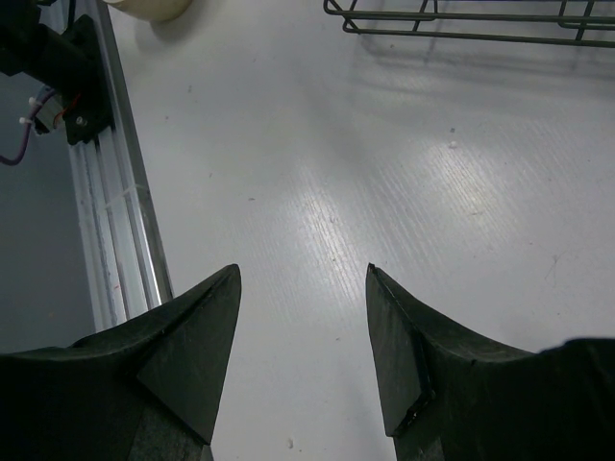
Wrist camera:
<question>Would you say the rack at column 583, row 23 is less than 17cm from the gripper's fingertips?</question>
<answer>no</answer>
